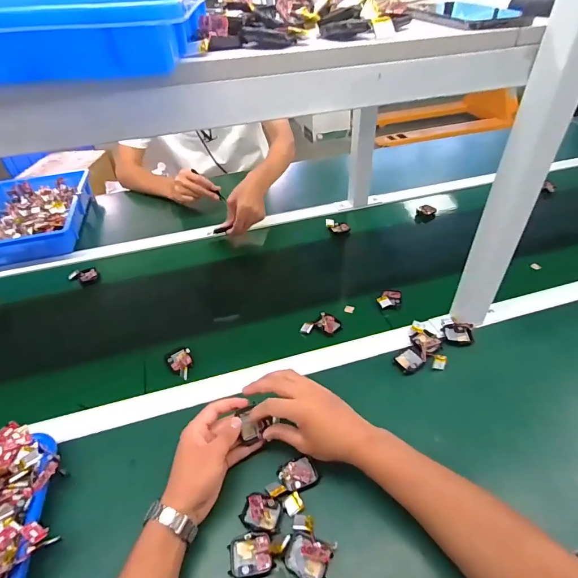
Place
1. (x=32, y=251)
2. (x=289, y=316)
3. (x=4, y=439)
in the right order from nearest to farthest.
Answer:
1. (x=4, y=439)
2. (x=289, y=316)
3. (x=32, y=251)

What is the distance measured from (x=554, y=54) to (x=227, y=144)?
846mm

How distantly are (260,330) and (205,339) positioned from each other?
0.298 feet

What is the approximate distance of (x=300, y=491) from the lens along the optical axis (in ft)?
1.429

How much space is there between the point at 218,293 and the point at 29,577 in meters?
0.571

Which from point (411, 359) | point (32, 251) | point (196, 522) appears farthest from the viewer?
point (32, 251)

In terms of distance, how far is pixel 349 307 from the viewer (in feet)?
2.203

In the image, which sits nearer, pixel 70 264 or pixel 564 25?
pixel 564 25

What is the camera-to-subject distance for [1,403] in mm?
581

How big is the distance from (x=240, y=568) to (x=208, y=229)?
62.6cm

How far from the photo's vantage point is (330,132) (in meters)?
2.594

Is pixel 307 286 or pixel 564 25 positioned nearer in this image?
pixel 564 25

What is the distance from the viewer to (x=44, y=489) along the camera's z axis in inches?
16.80

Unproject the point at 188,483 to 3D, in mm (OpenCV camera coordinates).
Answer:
(-105, 205, 395)

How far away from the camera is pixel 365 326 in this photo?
0.630 meters

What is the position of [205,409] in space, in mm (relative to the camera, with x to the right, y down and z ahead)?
(-102, 148, 458)

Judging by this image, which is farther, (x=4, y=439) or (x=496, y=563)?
(x=4, y=439)

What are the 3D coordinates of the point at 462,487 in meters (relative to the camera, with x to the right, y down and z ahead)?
(0.174, 0.199, 0.375)

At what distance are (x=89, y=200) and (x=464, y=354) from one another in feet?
3.188

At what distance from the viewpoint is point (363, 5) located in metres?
0.373

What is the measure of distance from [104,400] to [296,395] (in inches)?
17.65

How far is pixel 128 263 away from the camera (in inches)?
30.91

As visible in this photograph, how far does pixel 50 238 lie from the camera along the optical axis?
0.800 meters
